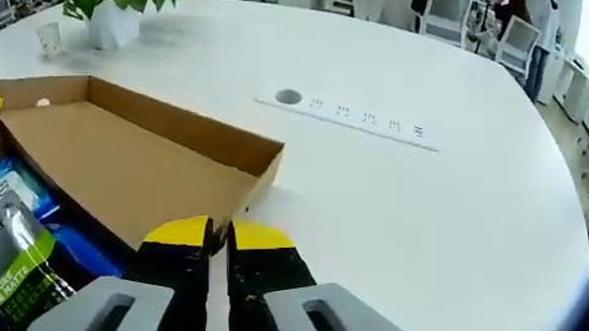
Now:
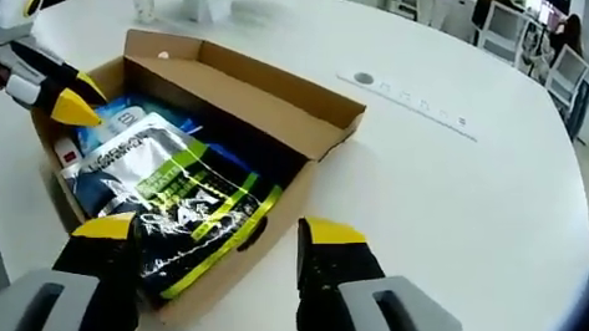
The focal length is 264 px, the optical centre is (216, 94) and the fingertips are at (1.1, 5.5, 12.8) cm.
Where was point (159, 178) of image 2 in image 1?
[10, 280]
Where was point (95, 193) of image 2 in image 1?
out of view
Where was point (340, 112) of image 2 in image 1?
[252, 155]
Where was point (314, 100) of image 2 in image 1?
[219, 142]
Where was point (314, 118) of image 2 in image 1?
[220, 166]
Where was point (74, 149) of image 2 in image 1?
out of view
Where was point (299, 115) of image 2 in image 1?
[201, 163]
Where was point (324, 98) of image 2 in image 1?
[231, 139]
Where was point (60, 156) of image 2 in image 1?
out of view
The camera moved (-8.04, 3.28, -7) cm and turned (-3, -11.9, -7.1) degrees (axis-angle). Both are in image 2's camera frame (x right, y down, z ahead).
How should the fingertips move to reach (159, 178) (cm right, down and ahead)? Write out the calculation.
Same point in image 1: (10, 280)
Lens distortion: too large to triangulate
Estimated depth ≈ 20.3 cm
Right of the camera ≈ -4.6 cm
Down from the camera ≈ 6.8 cm
From the fingertips = (right, down, depth) - fingertips = (-4.6, 6.8, 20.3) - (1.1, 5.5, 12.8) = (-5.7, 1.3, 7.5) cm
Is that point where the fingertips would close? no
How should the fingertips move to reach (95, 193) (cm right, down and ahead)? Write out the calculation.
Same point in image 1: out of view, so can't triangulate
Estimated depth ≈ 18.8 cm
Right of the camera ≈ -9.9 cm
Down from the camera ≈ 8.1 cm
From the fingertips = (right, down, depth) - fingertips = (-9.9, 8.1, 18.8) - (1.1, 5.5, 12.8) = (-11.0, 2.6, 6.0) cm
Is that point where the fingertips would close? no
